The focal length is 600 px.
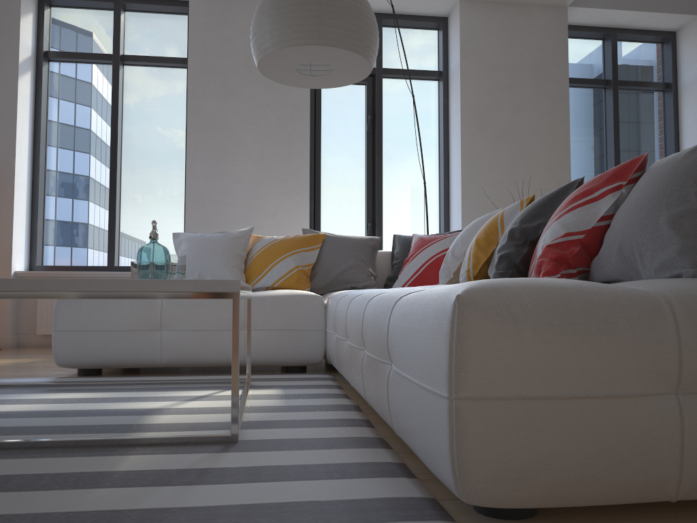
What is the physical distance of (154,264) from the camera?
227 centimetres

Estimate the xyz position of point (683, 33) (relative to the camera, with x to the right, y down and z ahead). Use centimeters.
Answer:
(322, -219, 580)

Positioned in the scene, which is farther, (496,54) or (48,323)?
(496,54)

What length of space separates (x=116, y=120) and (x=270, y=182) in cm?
147

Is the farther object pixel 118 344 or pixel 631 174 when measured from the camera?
pixel 118 344

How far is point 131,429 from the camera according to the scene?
69.6 inches

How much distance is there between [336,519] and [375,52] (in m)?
2.21

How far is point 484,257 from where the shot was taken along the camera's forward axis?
103 inches

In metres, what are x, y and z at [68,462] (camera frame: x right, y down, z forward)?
(-0.66, 0.47, 1.42)

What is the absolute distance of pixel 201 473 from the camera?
132 cm

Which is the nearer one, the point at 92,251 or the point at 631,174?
the point at 631,174

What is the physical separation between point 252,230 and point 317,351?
1.16 metres

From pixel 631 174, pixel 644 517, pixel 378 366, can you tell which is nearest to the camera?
pixel 644 517

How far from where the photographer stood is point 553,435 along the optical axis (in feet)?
3.27

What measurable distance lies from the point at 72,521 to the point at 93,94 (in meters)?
4.97

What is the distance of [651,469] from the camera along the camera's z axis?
1.03 metres

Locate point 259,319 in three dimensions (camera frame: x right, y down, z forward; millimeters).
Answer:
(-452, 293, 3072)

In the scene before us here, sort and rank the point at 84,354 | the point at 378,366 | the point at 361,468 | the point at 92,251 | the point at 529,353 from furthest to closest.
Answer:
the point at 92,251 > the point at 84,354 > the point at 378,366 > the point at 361,468 > the point at 529,353

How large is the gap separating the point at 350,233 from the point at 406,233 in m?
0.51

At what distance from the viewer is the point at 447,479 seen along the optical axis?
1027 millimetres

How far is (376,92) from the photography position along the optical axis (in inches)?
216

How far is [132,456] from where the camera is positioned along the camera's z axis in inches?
57.7

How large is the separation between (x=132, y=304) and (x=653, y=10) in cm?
523
